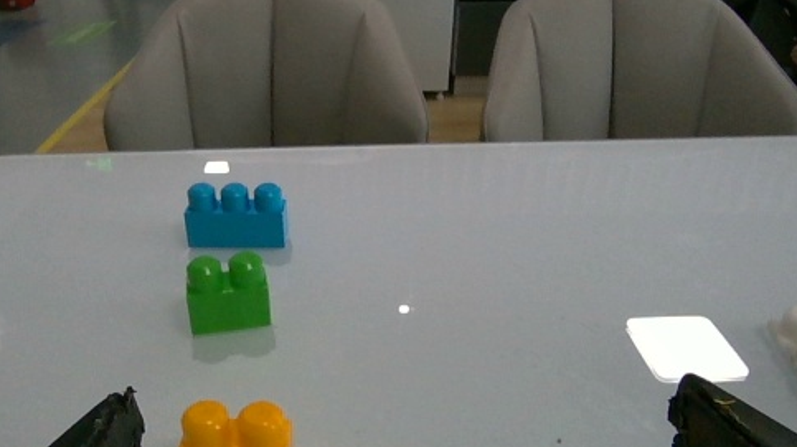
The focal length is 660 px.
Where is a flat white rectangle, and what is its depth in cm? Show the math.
Pixel: (687, 348)
Edges: (638, 350), (734, 348)
Apparent size = sqrt((734 - 638)^2 + (350 - 348)^2) = 96 px
Actual size ≈ 7.2 cm
Distance = focal length * actual size / apparent size = 660 * 7.2 / 96 = 49.5 cm
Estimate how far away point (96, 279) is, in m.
0.605
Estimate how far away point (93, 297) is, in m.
0.578
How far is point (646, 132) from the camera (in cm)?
105.4
